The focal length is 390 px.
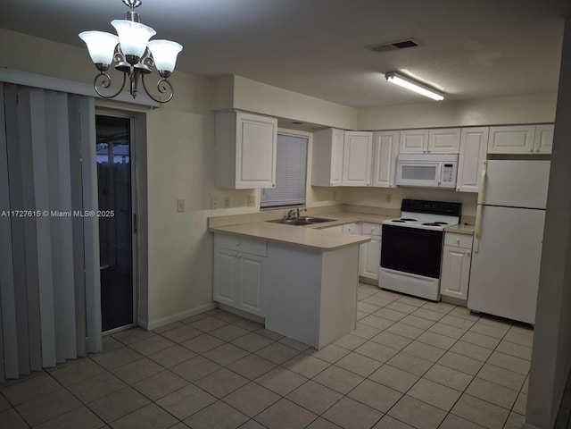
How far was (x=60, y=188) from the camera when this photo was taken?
9.10 feet

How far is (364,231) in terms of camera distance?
5117 mm

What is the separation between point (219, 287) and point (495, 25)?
10.5ft

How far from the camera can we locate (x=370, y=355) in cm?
316

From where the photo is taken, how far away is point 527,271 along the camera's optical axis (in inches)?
146

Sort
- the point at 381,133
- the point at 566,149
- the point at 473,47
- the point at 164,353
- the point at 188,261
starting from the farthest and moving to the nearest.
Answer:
the point at 381,133 → the point at 188,261 → the point at 164,353 → the point at 473,47 → the point at 566,149

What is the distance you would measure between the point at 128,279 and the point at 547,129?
4463 mm

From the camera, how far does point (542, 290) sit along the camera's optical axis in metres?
2.20

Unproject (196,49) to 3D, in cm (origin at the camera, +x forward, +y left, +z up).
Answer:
(283, 65, 121)

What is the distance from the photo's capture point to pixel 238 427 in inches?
88.1

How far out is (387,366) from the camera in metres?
2.98

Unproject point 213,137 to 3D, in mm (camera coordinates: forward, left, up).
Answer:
(3881, 723, 777)

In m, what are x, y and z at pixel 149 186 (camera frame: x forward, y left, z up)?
(3.39, 1.20, 0.25)

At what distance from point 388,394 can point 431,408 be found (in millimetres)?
276

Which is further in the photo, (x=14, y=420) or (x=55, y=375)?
(x=55, y=375)

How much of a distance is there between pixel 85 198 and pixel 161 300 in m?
1.21

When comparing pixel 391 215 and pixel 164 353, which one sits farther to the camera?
pixel 391 215

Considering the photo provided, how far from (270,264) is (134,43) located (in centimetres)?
229

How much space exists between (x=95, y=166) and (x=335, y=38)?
6.51 ft

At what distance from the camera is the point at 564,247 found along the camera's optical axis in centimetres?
211

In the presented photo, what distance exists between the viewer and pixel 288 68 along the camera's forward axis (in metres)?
3.24

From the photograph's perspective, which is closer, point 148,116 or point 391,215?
point 148,116

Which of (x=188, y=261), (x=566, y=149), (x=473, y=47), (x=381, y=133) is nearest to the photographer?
(x=566, y=149)
